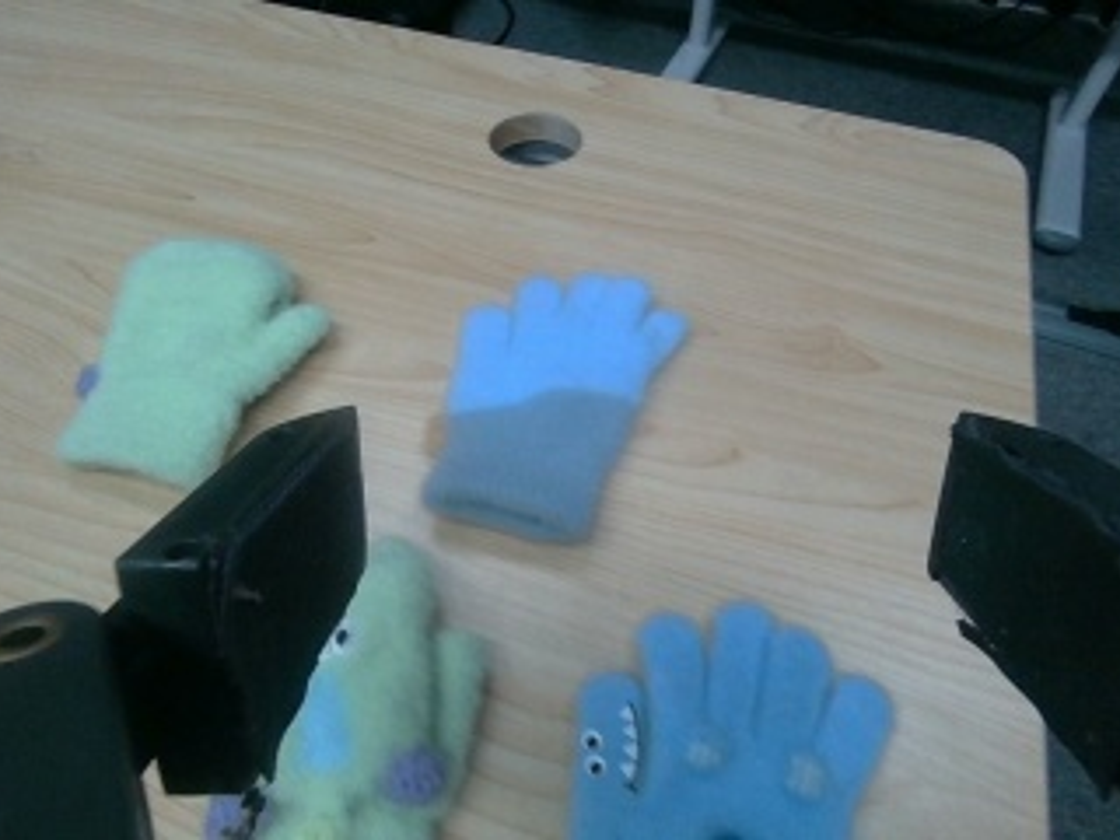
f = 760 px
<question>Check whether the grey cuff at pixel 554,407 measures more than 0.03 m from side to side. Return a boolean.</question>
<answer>true</answer>
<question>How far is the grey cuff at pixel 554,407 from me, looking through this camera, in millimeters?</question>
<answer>280 mm</answer>
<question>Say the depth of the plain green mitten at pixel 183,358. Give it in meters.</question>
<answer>0.281 m</answer>
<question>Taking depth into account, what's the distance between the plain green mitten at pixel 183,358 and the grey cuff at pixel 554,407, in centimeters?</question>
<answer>13.9 cm</answer>
